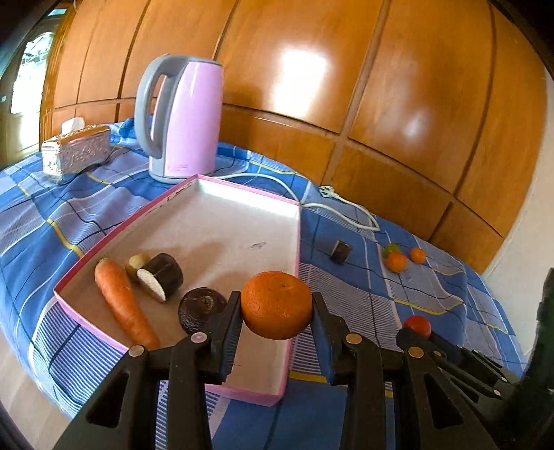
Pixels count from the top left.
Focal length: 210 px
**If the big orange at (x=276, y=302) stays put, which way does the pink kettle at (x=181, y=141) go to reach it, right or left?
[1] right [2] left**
1

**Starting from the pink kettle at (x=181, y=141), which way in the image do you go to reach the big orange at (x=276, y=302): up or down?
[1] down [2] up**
1

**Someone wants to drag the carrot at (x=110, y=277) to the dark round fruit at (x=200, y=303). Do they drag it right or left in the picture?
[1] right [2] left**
1

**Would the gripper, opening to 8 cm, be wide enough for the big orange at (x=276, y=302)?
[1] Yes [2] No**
1

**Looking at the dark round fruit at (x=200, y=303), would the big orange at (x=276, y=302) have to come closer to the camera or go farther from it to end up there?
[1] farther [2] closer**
1

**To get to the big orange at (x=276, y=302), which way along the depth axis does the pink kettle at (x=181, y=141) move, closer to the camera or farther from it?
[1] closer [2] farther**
1

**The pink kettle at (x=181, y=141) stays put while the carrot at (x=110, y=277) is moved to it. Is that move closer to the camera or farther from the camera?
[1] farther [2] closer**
1

